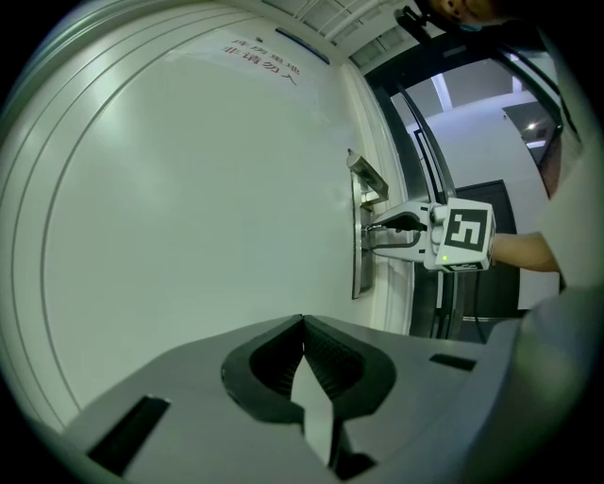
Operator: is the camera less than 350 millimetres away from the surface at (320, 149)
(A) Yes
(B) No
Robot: A
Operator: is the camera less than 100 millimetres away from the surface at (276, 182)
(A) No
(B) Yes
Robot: A
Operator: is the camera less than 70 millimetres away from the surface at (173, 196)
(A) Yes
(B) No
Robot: B
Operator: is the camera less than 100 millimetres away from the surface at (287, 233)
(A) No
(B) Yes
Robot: A
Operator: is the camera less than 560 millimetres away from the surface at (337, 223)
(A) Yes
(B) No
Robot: A
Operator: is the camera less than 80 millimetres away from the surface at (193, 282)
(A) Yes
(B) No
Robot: B
